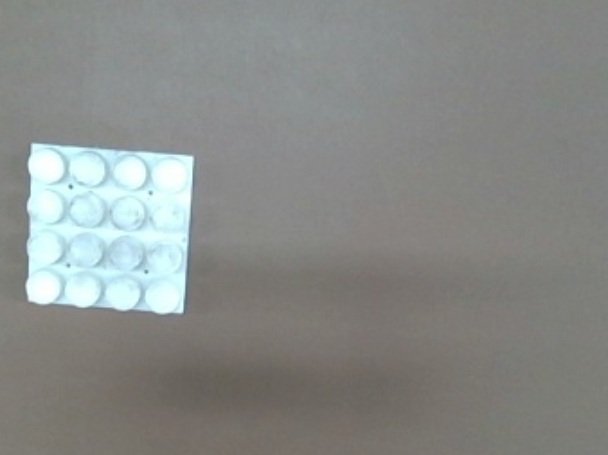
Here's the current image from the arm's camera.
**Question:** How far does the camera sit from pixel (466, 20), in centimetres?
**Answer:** 55.6 cm

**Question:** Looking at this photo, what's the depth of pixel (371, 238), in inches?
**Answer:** 22.5 in

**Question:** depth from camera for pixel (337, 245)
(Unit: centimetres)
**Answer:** 56.9 cm

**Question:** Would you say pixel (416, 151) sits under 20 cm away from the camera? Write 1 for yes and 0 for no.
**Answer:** 0

